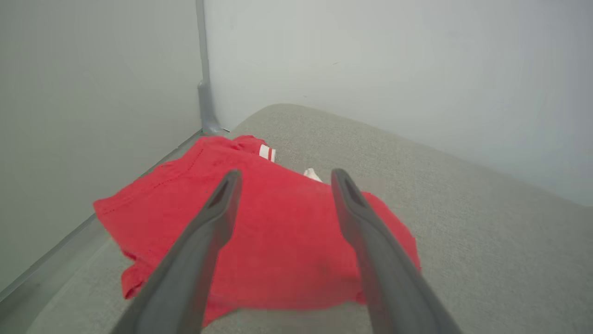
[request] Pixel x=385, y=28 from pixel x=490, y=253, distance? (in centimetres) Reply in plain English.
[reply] The direct distance between pixel x=385, y=28 and pixel x=490, y=253 works out to 44.0 cm.
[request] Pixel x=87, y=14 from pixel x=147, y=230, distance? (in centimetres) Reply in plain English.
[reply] The direct distance between pixel x=87, y=14 and pixel x=147, y=230 works out to 43.8 cm.
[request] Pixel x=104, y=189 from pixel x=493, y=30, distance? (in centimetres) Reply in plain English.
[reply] The direct distance between pixel x=104, y=189 and pixel x=493, y=30 works out to 88.4 cm.
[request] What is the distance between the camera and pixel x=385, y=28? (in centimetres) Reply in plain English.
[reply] From the lens, pixel x=385, y=28 is about 46.7 cm away.
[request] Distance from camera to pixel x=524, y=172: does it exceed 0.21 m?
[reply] Yes.
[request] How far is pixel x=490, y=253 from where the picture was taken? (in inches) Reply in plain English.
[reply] In camera coordinates, pixel x=490, y=253 has a depth of 9.5 in.
